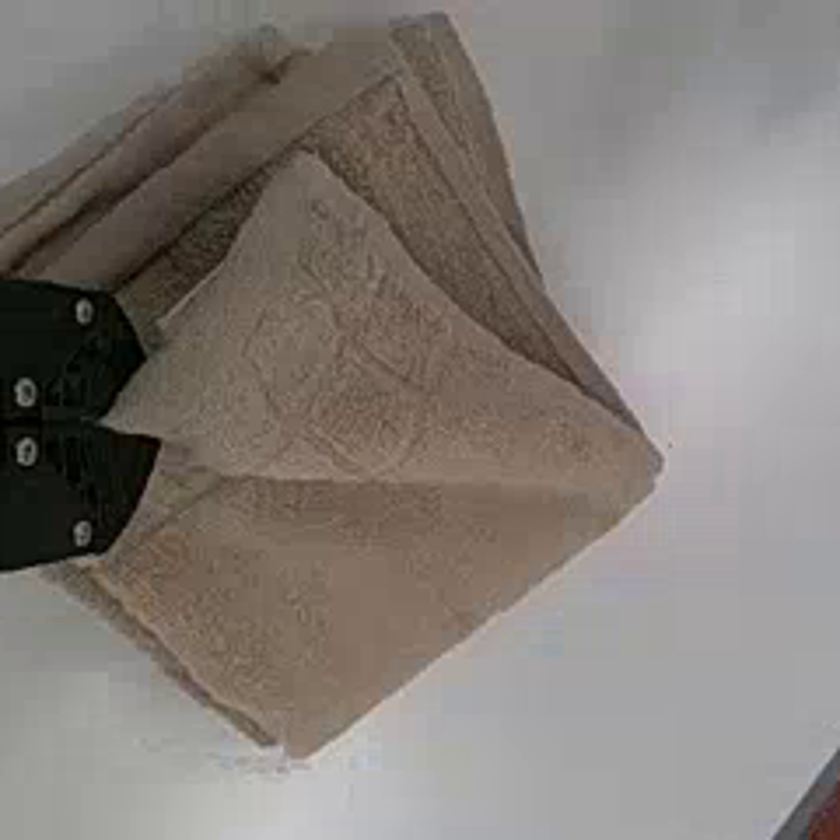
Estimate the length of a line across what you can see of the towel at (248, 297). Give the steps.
Actual size ~ 21.1 cm
Opposite edges: (149, 100), (432, 660)
Apparent size = sqrt((432 - 149)**2 + (660 - 100)**2) = 627 px
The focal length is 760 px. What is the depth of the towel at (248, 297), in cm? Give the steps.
Distance from the camera = focal length * actual size / apparent size = 760 * 21.1 / 627 = 25.6 cm
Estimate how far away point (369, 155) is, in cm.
24.7
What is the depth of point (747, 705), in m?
0.399
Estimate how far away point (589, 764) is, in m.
0.363
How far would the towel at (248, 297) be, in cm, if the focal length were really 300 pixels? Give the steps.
Distance from the camera = focal length * actual size / apparent size = 300 * 21.1 / 627 = 10.1 cm
